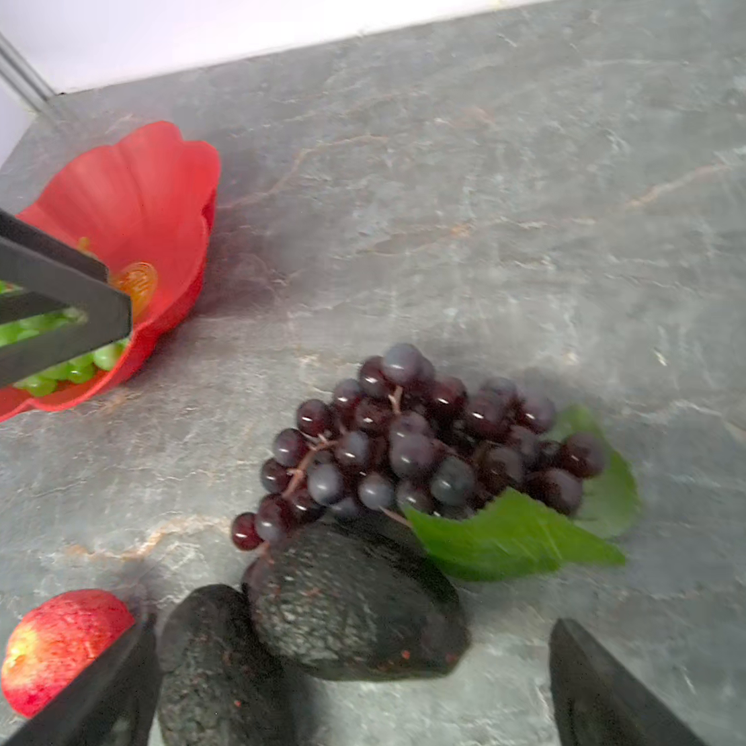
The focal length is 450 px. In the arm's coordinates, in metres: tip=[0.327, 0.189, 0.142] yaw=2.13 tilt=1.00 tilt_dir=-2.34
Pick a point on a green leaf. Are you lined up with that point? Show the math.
Green leaf: at (517, 539)
Where the gripper would land if lowered straight down: (428, 646)
Offset right in the picture ≈ 0.037 m
Offset up in the picture ≈ 0.030 m
Picture right, in the arm's axes = (cos(yaw), sin(yaw)) = (cos(2.13), sin(2.13)) = (-0.531, 0.848)
Picture up, in the arm's axes = (-sin(yaw), cos(yaw)) = (-0.848, -0.531)
Move = offset right * picture right + offset up * picture up = 0.037 * (-0.531, 0.848) + 0.030 * (-0.848, -0.531) = (-0.045, 0.015) m
New position = tip + move = (0.327, 0.189) + (-0.045, 0.015) = (0.282, 0.204) m
Distance to move = sqrt((-0.045)^2 + 0.015^2) = 0.047 m
Lined up (within 0.02 m)? 0.047 >= 0.02, so no
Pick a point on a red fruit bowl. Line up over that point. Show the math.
Red fruit bowl: at (128, 203)
Where the gripper would land if lowered straight down: (428, 646)
Offset right in the picture ≈ -0.247 m
Offset up in the picture ≈ 0.334 m
Picture right, in the arm's axes = (cos(yaw), sin(yaw)) = (cos(2.13), sin(2.13)) = (-0.531, 0.848)
Picture up, in the arm's axes = (-sin(yaw), cos(yaw)) = (-0.848, -0.531)
Move = offset right * picture right + offset up * picture up = -0.247 * (-0.531, 0.848) + 0.334 * (-0.848, -0.531) = (-0.152, -0.387) m
New position = tip + move = (0.327, 0.189) + (-0.152, -0.387) = (0.175, -0.198) m
Distance to move = sqrt((-0.152)^2 + (-0.387)^2) = 0.416 m
Lined up to begin with (within 0.02 m)? 0.416 >= 0.02, so no
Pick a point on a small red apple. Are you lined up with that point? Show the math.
Small red apple: at (60, 636)
Where the gripper would land if lowered straight down: (428, 646)
Offset right in the picture ≈ -0.177 m
Offset up in the picture ≈ 0.005 m
Picture right, in the arm's axes = (cos(yaw), sin(yaw)) = (cos(2.13), sin(2.13)) = (-0.531, 0.848)
Picture up, in the arm's axes = (-sin(yaw), cos(yaw)) = (-0.848, -0.531)
Move = offset right * picture right + offset up * picture up = -0.177 * (-0.531, 0.848) + 0.005 * (-0.848, -0.531) = (0.090, -0.153) m
New position = tip + move = (0.327, 0.189) + (0.090, -0.153) = (0.417, 0.036) m
Distance to move = sqrt(0.090^2 + (-0.153)^2) = 0.178 m
Lined up (within 0.02 m)? 0.178 >= 0.02, so no
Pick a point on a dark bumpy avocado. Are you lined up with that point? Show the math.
Dark bumpy avocado: at (356, 609)
Where the gripper would land if lowered straight down: (428, 646)
Offset right in the picture ≈ -0.024 m
Offset up in the picture ≈ 0.012 m
Picture right, in the arm's axes = (cos(yaw), sin(yaw)) = (cos(2.13), sin(2.13)) = (-0.531, 0.848)
Picture up, in the arm's axes = (-sin(yaw), cos(yaw)) = (-0.848, -0.531)
Move = offset right * picture right + offset up * picture up = -0.024 * (-0.531, 0.848) + 0.012 * (-0.848, -0.531) = (0.003, -0.027) m
New position = tip + move = (0.327, 0.189) + (0.003, -0.027) = (0.330, 0.162) m
Distance to move = sqrt(0.003^2 + (-0.027)^2) = 0.027 m
Lined up (within 0.02 m)? 0.027 >= 0.02, so no
